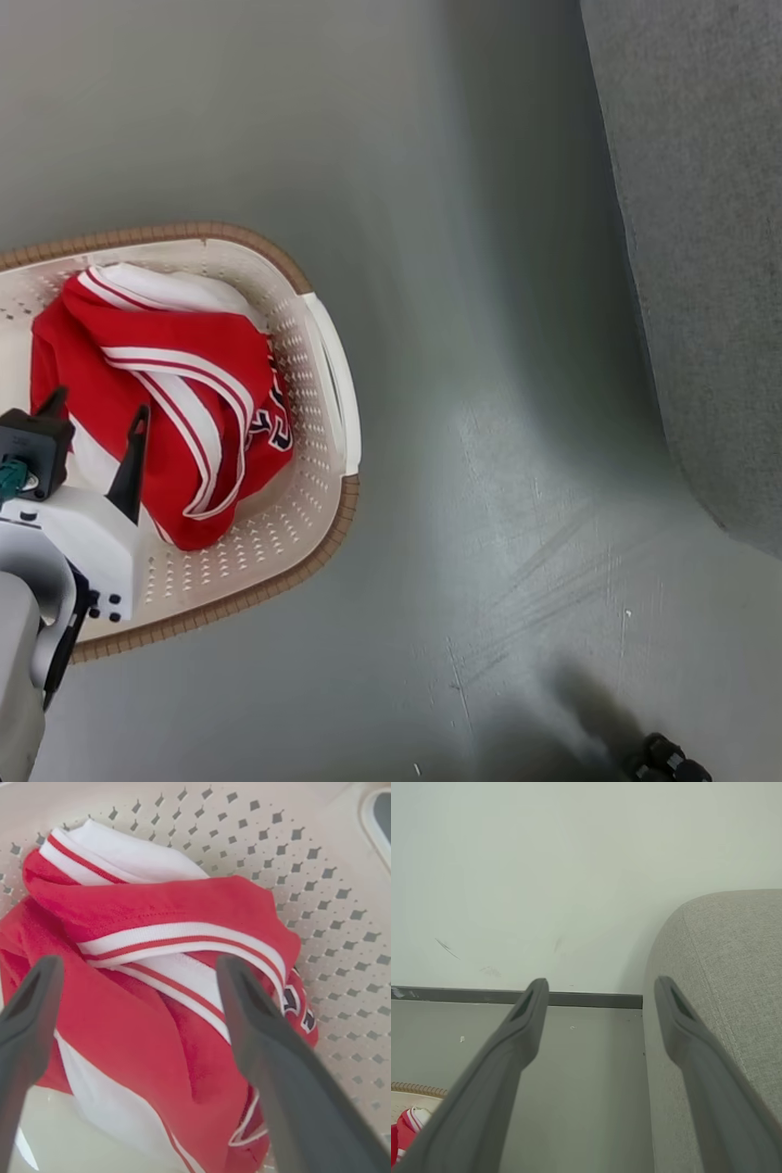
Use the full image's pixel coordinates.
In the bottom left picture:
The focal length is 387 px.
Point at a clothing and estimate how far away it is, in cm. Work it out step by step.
Location: (156, 995)
Edge pixels: (93, 1123), (205, 874)
Apparent size = sqrt((205 - 93)^2 + (1123 - 874)^2) = 273 px
Physical size: about 13.1 cm
Depth = focal length * physical size / apparent size = 387 * 13.1 / 273 = 18.6 cm
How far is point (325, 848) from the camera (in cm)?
18.1
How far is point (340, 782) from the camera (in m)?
0.160
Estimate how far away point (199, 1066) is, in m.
0.164
